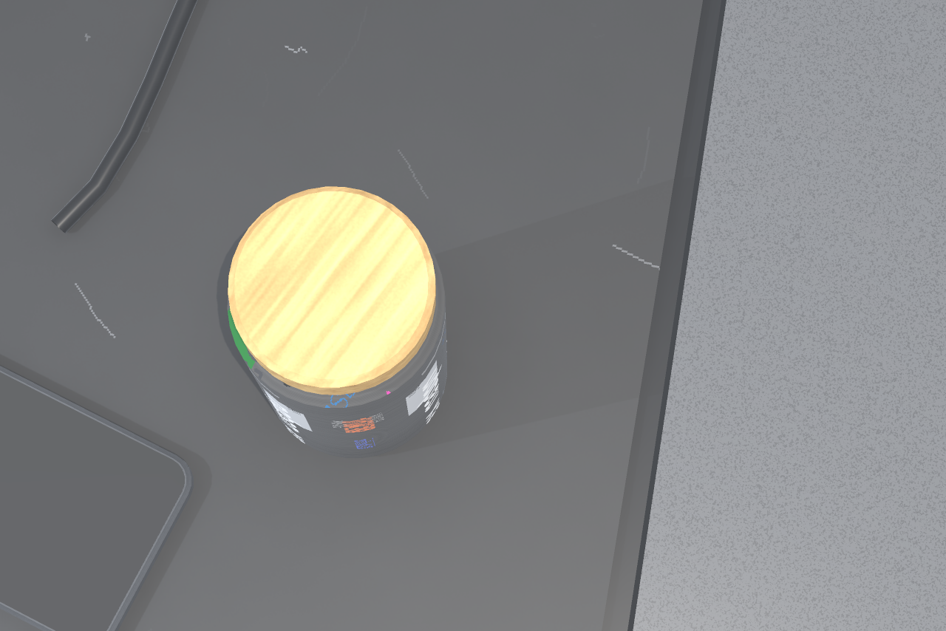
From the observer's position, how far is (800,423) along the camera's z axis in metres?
1.270

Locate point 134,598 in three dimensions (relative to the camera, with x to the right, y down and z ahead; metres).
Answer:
(-0.113, 0.095, 0.586)

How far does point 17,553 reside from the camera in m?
0.583

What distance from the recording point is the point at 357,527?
0.594 m

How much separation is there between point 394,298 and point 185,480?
0.143 meters

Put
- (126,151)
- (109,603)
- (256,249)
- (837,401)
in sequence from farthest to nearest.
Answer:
(837,401) → (126,151) → (109,603) → (256,249)

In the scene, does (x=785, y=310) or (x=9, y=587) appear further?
(x=785, y=310)

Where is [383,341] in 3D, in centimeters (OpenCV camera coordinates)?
(-2.5, 0.7, 48.1)

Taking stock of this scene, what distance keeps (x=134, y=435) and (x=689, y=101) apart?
9.04 inches

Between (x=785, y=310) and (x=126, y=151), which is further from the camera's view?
(x=785, y=310)

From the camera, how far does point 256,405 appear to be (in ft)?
1.979

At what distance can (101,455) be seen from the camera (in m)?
0.591

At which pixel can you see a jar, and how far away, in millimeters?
[341,320], 482 millimeters

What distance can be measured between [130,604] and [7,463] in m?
0.063

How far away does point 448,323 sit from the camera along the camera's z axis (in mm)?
610

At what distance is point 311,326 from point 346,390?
20 millimetres

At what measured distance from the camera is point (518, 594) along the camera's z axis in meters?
0.589

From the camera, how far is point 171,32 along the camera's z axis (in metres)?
0.627
